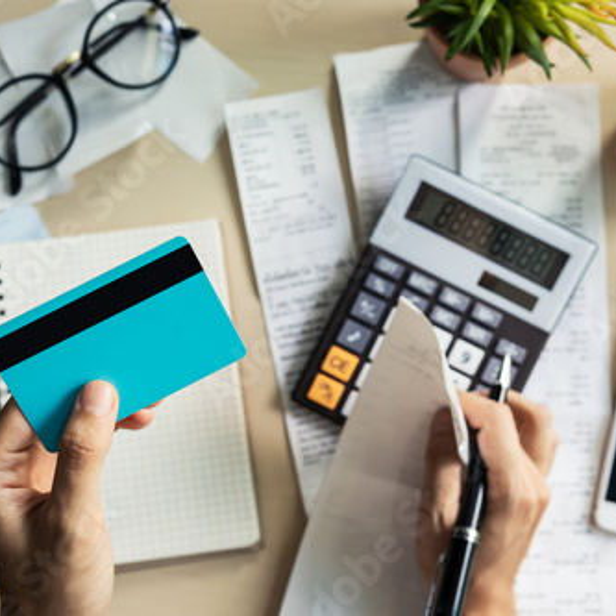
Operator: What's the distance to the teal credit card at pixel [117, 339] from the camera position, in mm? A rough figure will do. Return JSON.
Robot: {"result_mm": 507}
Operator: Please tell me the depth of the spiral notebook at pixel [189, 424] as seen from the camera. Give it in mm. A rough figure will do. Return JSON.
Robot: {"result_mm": 621}
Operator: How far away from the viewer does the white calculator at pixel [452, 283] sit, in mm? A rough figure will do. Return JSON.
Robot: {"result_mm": 619}
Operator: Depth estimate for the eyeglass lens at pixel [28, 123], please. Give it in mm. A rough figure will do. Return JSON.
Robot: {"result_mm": 633}
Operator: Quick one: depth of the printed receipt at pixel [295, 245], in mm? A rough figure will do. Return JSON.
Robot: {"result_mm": 632}
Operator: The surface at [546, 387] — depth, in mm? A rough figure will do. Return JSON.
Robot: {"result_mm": 630}
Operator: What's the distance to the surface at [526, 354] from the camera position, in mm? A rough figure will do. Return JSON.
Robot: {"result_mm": 614}
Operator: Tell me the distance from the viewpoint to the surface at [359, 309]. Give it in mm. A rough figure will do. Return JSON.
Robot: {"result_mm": 618}
